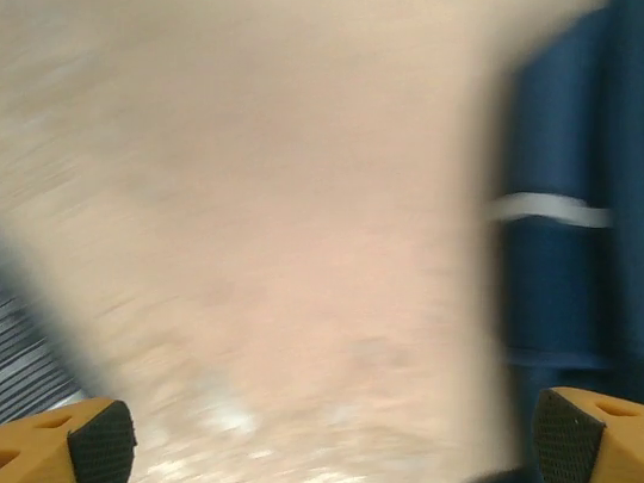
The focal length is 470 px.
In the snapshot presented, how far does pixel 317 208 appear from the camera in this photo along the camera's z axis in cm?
22.2

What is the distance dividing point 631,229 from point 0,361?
0.27 metres

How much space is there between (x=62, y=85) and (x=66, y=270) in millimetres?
75

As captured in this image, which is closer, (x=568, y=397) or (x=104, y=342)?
(x=568, y=397)

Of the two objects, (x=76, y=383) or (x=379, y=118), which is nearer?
(x=76, y=383)

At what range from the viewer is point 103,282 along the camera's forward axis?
0.19 metres

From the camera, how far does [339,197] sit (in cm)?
22.6

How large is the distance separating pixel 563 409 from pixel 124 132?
185mm

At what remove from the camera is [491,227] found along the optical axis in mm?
257

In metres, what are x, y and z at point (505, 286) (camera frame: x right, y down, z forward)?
(0.097, 0.024, 0.245)

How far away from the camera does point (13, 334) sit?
0.17 m

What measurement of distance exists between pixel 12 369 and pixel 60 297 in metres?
0.03

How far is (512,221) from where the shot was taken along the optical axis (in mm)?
228

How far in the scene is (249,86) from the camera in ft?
0.70

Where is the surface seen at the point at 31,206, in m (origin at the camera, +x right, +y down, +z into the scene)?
(-0.113, -0.014, 0.181)

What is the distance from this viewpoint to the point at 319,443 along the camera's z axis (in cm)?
21.3

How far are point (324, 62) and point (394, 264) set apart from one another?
0.346ft

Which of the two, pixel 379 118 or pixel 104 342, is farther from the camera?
pixel 379 118

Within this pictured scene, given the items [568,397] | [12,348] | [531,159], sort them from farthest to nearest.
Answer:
[531,159] > [12,348] > [568,397]

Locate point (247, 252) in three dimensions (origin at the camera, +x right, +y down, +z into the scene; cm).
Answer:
(-3.3, 0.5, 20.9)

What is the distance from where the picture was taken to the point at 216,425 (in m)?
0.20

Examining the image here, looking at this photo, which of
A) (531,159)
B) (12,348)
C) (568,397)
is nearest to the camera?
(568,397)

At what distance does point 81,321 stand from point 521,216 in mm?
200
